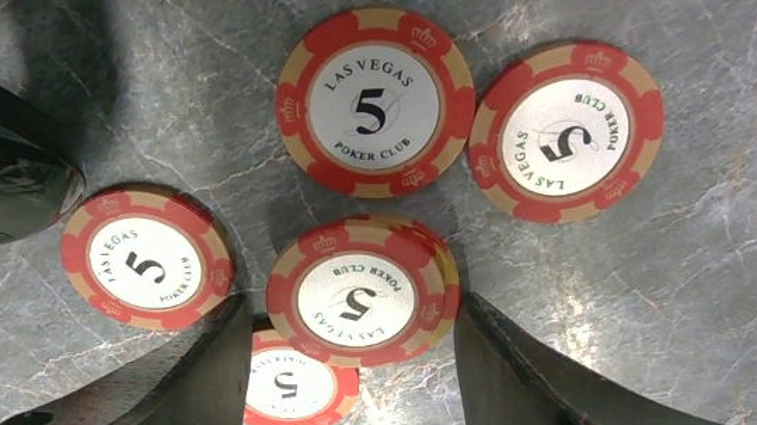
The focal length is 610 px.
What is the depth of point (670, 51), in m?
0.118
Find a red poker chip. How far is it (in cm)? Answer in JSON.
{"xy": [145, 253], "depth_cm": 14.0}
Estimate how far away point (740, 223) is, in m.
0.139
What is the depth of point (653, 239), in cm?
14.1
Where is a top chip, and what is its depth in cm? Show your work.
Pixel: (376, 96)
Edges: (276, 102), (474, 102)
Size in the image = 474 - 276 = 198 px
True size ≈ 3.9 cm
Depth = focal length × true size / size in the image = 610 × 3.9 / 198 = 12.0 cm
